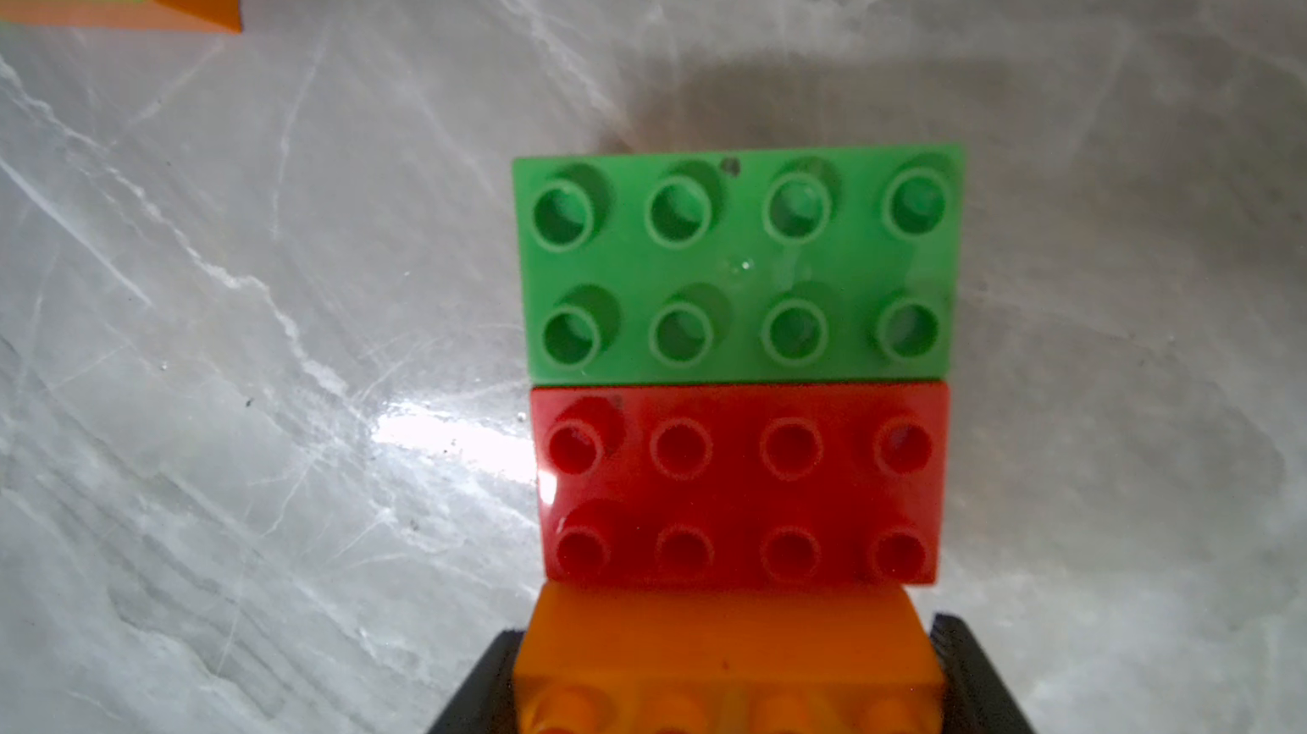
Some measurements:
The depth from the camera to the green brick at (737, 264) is 0.08 metres.
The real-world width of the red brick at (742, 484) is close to 0.03 metres.
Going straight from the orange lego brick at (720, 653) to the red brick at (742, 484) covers 0.02 metres.
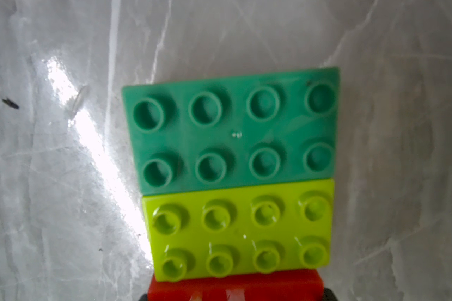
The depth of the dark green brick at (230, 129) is 0.07 metres.
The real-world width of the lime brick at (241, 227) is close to 0.03 metres.
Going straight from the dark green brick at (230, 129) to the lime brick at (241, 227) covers 0.03 metres.
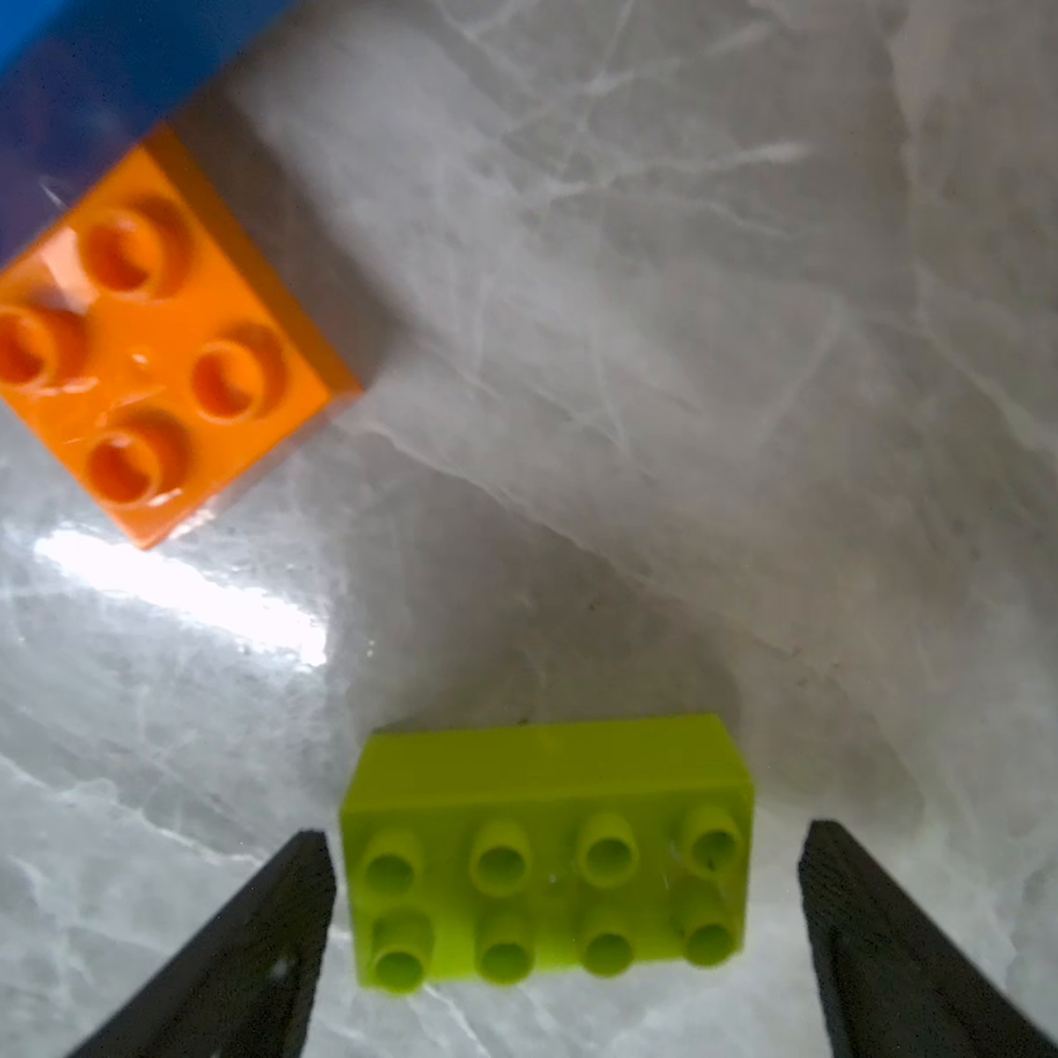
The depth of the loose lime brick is 0.09 metres.
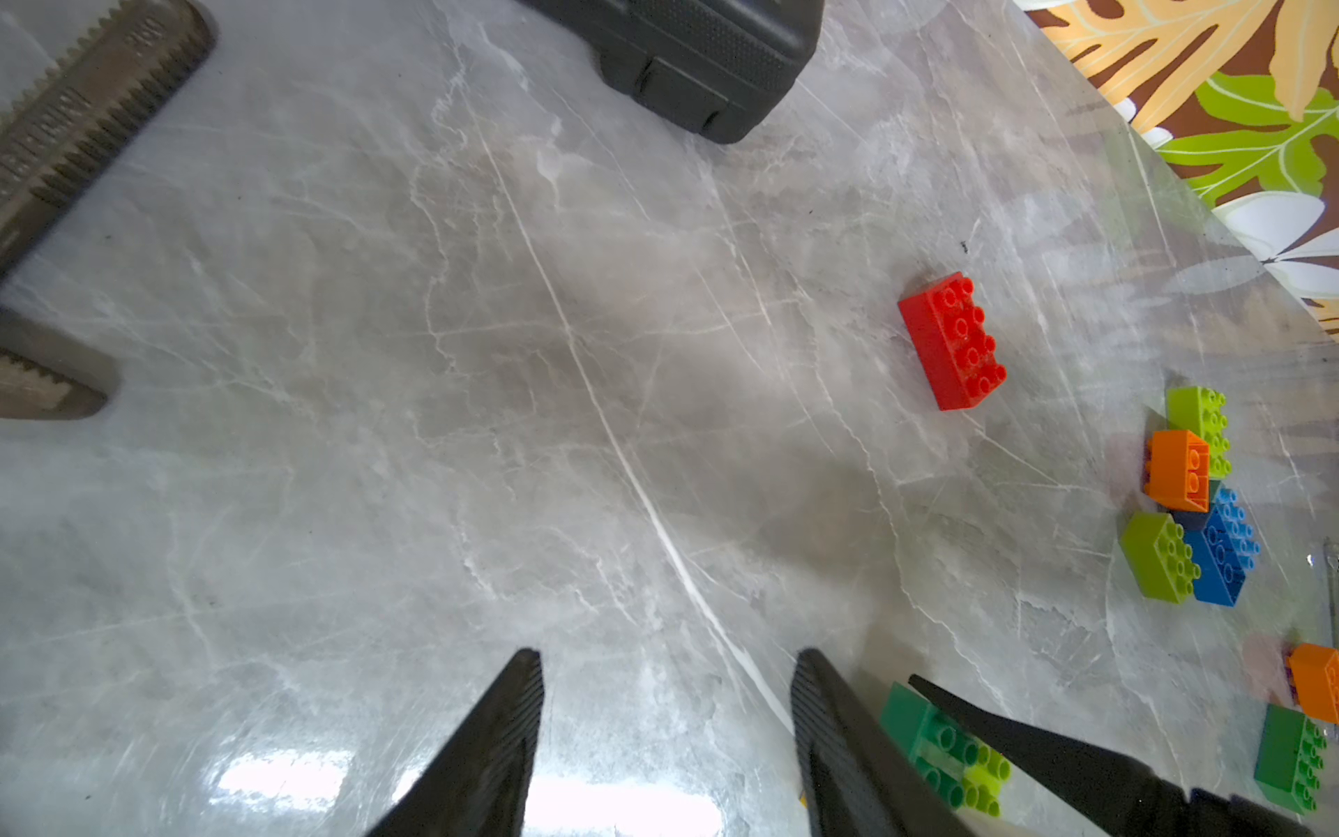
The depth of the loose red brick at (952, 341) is 0.25 metres.
